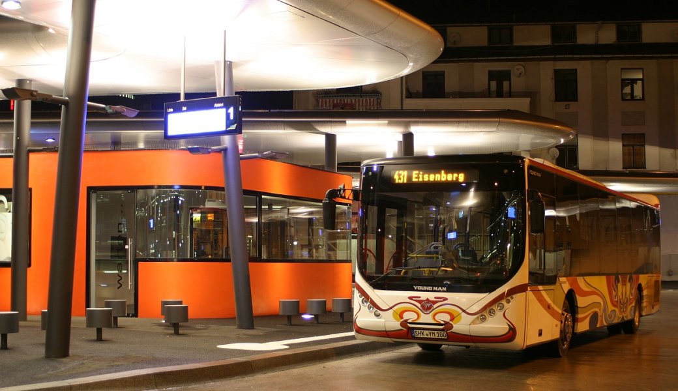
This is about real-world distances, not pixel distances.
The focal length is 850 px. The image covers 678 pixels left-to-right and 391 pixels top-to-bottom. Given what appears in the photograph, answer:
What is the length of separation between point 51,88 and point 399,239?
1103cm

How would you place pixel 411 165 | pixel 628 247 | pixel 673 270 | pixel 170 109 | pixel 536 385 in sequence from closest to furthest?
1. pixel 536 385
2. pixel 411 165
3. pixel 170 109
4. pixel 628 247
5. pixel 673 270

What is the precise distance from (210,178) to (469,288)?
8778 mm

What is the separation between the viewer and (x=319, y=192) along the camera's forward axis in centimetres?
2188

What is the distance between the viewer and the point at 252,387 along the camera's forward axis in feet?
32.2

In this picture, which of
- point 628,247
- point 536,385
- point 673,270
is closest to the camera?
point 536,385

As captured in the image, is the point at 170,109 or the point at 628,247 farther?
the point at 628,247

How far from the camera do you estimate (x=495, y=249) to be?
38.0 feet

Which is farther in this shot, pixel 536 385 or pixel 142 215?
pixel 142 215

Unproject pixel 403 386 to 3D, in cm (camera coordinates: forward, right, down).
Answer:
(1000, 76, 225)

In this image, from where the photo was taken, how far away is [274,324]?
1748 cm

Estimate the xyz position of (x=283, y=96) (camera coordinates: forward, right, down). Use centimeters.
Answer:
(4891, -317, -573)

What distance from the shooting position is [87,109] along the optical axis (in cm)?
1221

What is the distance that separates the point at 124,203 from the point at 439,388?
10663mm

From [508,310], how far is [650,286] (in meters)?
9.92

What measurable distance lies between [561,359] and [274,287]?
854 cm

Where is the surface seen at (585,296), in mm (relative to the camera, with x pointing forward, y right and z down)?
(14562, 4231, 1727)

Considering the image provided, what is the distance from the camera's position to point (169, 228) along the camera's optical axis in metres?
18.4

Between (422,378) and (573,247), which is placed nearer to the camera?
(422,378)

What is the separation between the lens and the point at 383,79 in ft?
62.5

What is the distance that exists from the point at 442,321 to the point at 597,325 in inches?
199

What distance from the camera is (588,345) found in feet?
51.4

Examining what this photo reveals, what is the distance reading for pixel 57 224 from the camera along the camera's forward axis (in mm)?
11312
